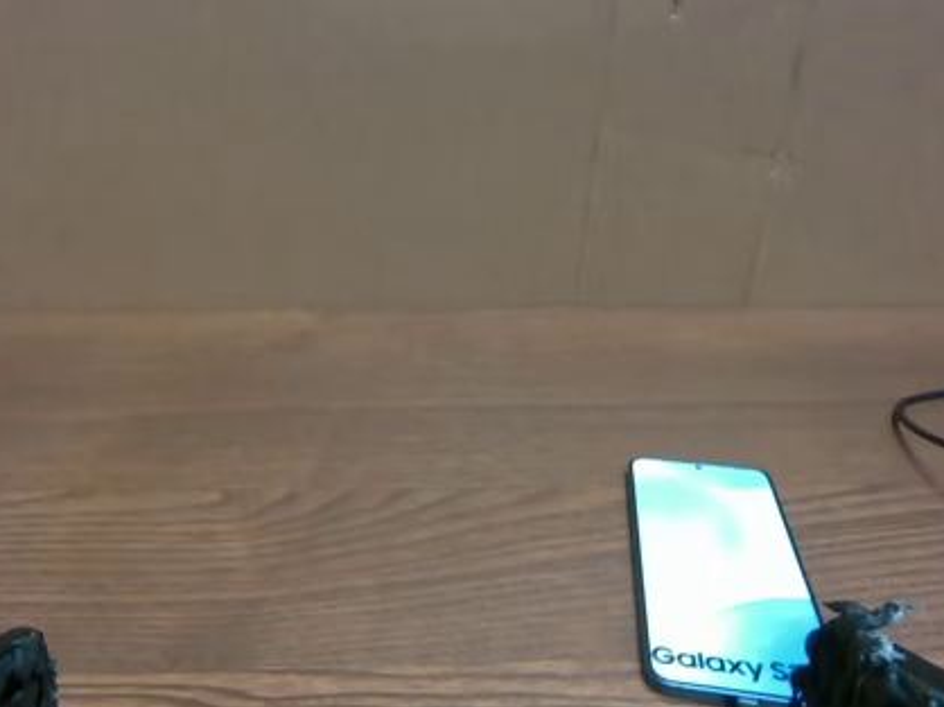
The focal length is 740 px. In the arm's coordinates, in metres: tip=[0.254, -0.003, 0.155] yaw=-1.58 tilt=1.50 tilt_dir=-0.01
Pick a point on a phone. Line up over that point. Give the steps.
Phone: at (721, 586)
Spot straight below the gripper: below the picture
Gap right in the picture ~ 0.144 m
Gap up in the picture ~ 0.178 m
Picture right, in the arm's axes = (cos(yaw), sin(yaw)) = (cos(-1.58), sin(-1.58)) = (-0.009, -1.000)
Picture up, in the arm's axes = (-sin(yaw), cos(yaw)) = (1.000, -0.009)
Move = gap right * picture right + gap up * picture up = 0.144 * (-0.009, -1.000) + 0.178 * (1.000, -0.009) = (0.177, -0.146) m
Goal = tip + move = (0.254, -0.003) + (0.177, -0.146) = (0.431, -0.149) m
Distance to move = sqrt(0.177**2 + (-0.146)**2) = 0.229 m
Lined up before the move (within 0.02 m)? 0.229 >= 0.02, so no
